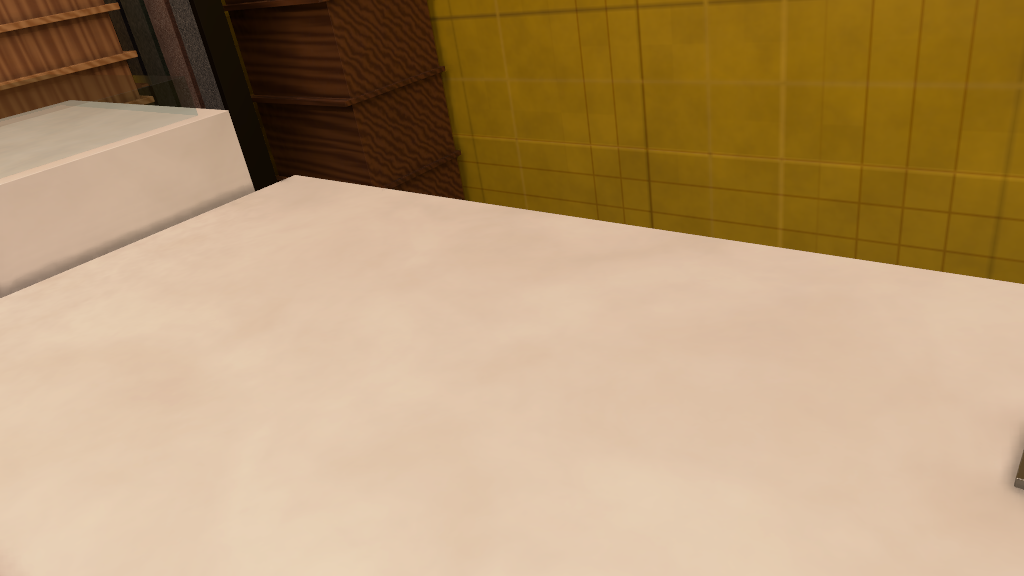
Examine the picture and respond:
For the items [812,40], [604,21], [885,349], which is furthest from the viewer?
[604,21]

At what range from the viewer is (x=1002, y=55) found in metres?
2.290

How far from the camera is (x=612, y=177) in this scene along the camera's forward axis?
3443mm

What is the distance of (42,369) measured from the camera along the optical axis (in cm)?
132.2

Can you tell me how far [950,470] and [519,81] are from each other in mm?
3027

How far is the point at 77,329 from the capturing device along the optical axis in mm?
1453

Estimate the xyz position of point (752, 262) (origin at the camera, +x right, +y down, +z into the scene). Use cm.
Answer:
(41.9, -4.4, 127.5)

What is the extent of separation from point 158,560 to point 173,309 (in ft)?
2.390

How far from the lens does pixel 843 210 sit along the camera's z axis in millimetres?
2824

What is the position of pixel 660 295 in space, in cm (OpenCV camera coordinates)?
(24.8, 1.3, 122.1)

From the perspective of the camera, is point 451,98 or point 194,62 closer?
point 194,62

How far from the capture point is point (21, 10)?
108.03 inches

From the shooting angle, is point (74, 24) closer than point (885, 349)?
No

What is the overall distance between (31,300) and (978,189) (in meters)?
2.827

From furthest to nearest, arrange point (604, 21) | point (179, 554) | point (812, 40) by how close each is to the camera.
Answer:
point (604, 21) > point (812, 40) > point (179, 554)

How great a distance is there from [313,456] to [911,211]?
8.094 feet

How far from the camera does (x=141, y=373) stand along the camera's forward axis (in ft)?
4.111

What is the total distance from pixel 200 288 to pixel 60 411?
41.8cm

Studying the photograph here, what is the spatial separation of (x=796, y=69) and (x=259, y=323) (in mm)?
2208

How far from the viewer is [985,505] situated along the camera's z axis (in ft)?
2.430

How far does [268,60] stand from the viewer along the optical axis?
363.1 centimetres

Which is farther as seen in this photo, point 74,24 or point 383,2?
point 383,2

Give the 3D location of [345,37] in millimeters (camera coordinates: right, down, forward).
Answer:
(-748, -1125, 3282)
